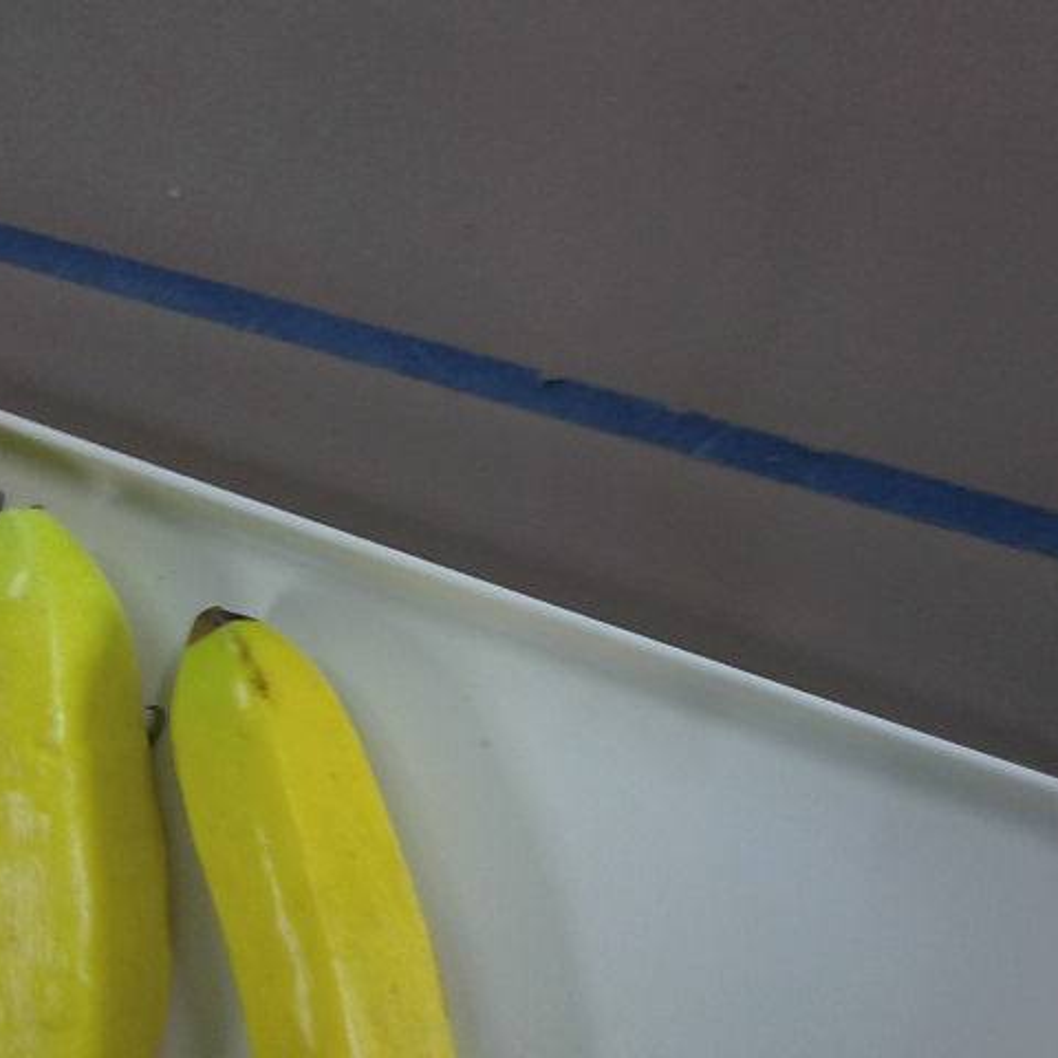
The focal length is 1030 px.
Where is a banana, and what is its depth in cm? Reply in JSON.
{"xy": [292, 827], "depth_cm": 20.8}
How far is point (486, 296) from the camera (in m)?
0.247
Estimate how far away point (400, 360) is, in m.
0.249
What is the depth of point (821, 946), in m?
0.219
